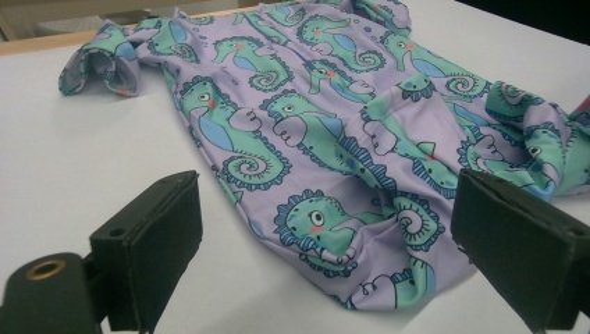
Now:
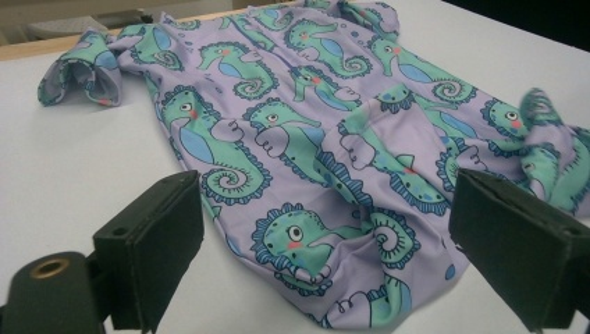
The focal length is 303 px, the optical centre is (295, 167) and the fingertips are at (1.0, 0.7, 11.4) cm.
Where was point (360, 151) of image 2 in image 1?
[382, 138]
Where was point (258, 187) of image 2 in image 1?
[278, 174]
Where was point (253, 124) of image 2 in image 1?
[271, 114]
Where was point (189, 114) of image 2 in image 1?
[208, 104]
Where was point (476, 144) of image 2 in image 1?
[491, 133]
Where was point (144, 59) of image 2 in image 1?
[161, 51]
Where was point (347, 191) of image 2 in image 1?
[370, 175]
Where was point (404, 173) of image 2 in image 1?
[426, 159]
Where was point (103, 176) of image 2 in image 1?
[124, 162]
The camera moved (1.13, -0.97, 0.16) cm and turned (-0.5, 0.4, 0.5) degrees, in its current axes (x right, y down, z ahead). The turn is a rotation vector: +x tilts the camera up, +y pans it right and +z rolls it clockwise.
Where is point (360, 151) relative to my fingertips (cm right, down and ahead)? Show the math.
In image 1: (382, 138)
Lens distortion: small
With the camera's turn undone = (382, 138) rotated by (0.5, -0.4, -0.5) degrees = (380, 135)
Parallax in x = 380 - 360 = 20 px
Pixels from centre = 380 - 295 = 85 px
Depth = (focal length * move right - pixels from centre * move ahead) / parallax = (303 * 1.13 - 85 * 0.16) / 20 = (342.39 - 13.6) / 20 = 328.79 / 20 = 16.4 cm
Right of the camera = (x - centre x) * depth / focal length = (360 - 295) * 16.4 / 303 = 3.5 cm
Down from the camera = (y - centre y) * depth / focal length = (151 - 167) * 16.4 / 303 = -0.9 cm
Offset = (right, down, depth) - fingertips = (3.5, -0.9, 16.4) - (1.0, 0.7, 11.4) = (2.5, -1.6, 5.0) cm
Between the fingers? no
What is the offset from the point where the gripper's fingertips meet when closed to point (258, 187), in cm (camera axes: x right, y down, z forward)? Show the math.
In image 1: (278, 174)
Lens distortion: small
With the camera's turn undone = (278, 174) rotated by (0.5, -0.4, -0.5) degrees = (276, 172)
Parallax in x = 276 - 258 = 18 px
Pixels from centre = 276 - 295 = -19 px
Depth = (focal length * move right - pixels from centre * move ahead) / parallax = (303 * 1.13 - (-19) * 0.16) / 18 = (342.39 - (-3.04)) / 18 = 345.43 / 18 = 19.2 cm
Right of the camera = (x - centre x) * depth / focal length = (258 - 295) * 19.2 / 303 = -2.3 cm
Down from the camera = (y - centre y) * depth / focal length = (187 - 167) * 19.2 / 303 = 1.3 cm
Offset = (right, down, depth) - fingertips = (-2.3, 1.3, 19.2) - (1.0, 0.7, 11.4) = (-3.3, 0.6, 7.8) cm
Between the fingers? no
